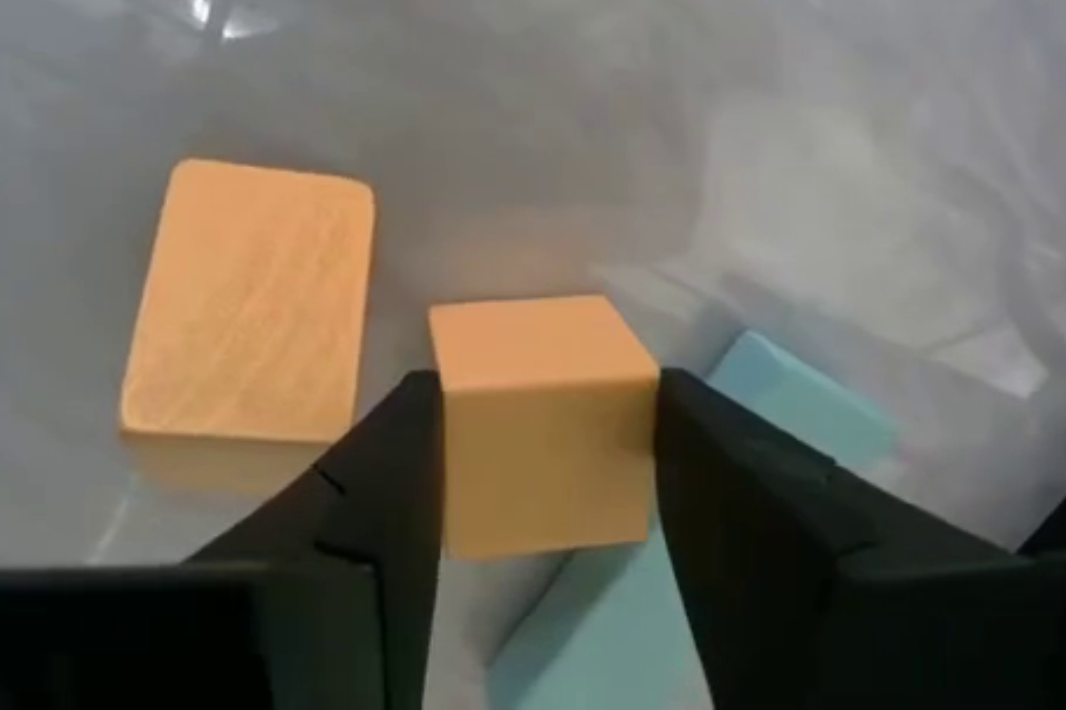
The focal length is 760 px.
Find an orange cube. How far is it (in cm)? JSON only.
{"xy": [544, 425], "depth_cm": 9.9}
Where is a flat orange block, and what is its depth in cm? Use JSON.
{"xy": [249, 301], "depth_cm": 10.2}
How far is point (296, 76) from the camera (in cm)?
11.5
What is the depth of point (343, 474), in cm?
7.3
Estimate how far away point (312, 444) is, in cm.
9.6
